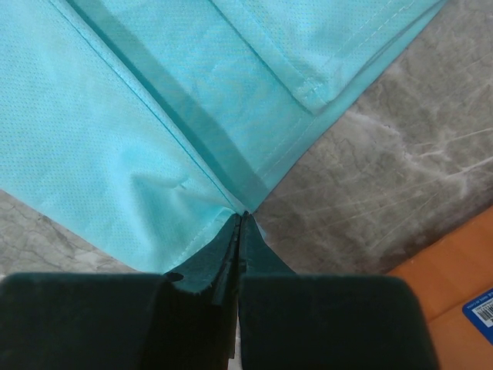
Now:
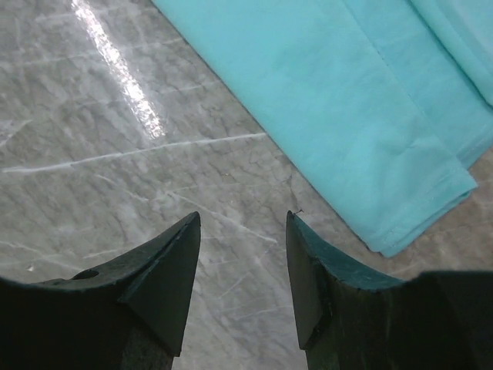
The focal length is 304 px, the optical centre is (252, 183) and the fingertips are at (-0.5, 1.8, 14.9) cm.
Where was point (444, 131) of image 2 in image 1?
[243, 137]
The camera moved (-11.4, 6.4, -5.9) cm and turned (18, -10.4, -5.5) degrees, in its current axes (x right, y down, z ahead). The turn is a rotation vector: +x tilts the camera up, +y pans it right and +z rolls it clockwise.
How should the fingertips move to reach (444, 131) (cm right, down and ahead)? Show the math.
In image 1: (243, 137)
Lens distortion: small
With the camera's turn undone = (243, 137) rotated by (-18, 10.4, 5.5) degrees = (299, 236)
Disparity in x = 299 - 444 = -145 px
Pixels from centre = 299 - 252 = 47 px
Depth = (focal length * move right - pixels from centre * move ahead) / disparity = (304 * (-11.4) - 47 * (-5.9)) / (-145) = (-3465.6 - (-277.3)) / (-145) = -3188.3 / (-145) = 22.0 cm
Right of the camera ~ 14.1 cm
Down from the camera ~ -3.8 cm
From the fingertips = (right, down, depth) - fingertips = (14.1, -3.8, 22.0) - (-0.5, 1.8, 14.9) = (14.6, -5.6, 7.1) cm
Between the fingers? no
